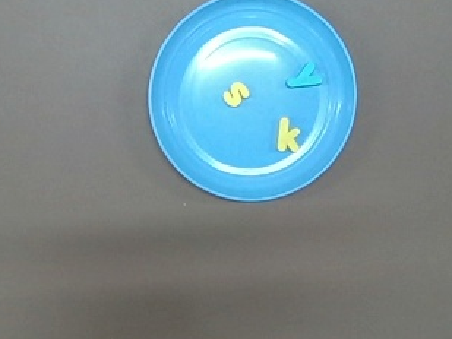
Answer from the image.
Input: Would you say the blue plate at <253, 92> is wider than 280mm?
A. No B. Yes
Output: A
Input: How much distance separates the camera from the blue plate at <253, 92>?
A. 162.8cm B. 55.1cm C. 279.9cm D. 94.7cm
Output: B
